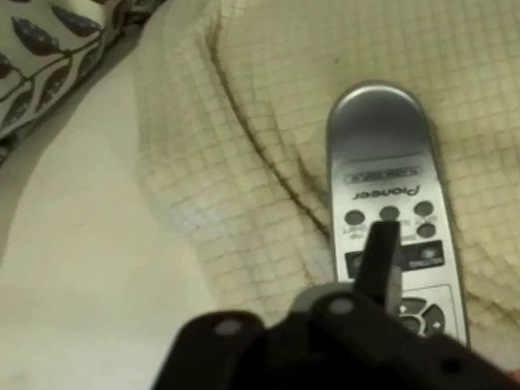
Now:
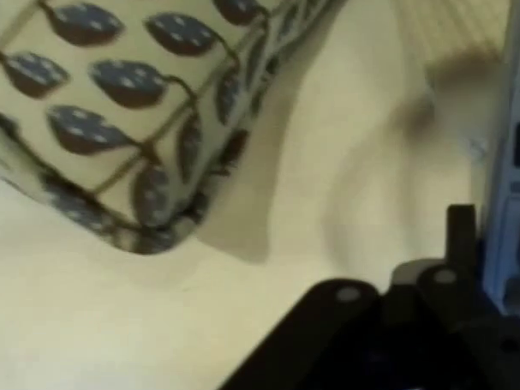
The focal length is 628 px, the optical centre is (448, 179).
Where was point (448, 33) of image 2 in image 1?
[169, 126]
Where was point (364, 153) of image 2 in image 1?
[91, 228]
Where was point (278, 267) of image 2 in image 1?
[4, 332]
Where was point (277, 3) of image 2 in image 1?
[3, 92]
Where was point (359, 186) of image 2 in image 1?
[85, 258]
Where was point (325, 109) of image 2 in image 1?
[58, 186]
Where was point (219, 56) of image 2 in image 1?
out of view
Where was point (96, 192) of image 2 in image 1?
out of view
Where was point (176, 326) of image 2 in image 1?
out of view
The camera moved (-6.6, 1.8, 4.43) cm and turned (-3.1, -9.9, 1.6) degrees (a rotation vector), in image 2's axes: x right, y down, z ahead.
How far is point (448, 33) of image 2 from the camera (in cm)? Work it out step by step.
In image 1: (169, 126)
Lens distortion: small
Without the rotation = (169, 126) rotated by (3.1, 9.9, -1.6) degrees = (288, 102)
Shift in x = 288 - 448 = -160 px
Pixels from centre = 288 - 448 = -160 px
Depth = (focal length * move right - pixels from centre * move ahead) / shift = (628 * (-6.6) - (-160) * 4.43) / (-160) = (-4144.8 - (-708.8)) / (-160) = -3436 / (-160) = 21.5 cm
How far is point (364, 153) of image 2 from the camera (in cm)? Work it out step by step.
In image 1: (91, 228)
Lens distortion: small
Without the rotation = (91, 228) rotated by (3.1, 9.9, -1.6) degrees = (225, 199)
Shift in x = 225 - 364 = -139 px
Pixels from centre = 225 - 448 = -223 px
Depth = (focal length * move right - pixels from centre * move ahead) / shift = (628 * (-6.6) - (-223) * 4.43) / (-139) = (-4144.8 - (-987.89)) / (-139) = -3156.91 / (-139) = 22.7 cm
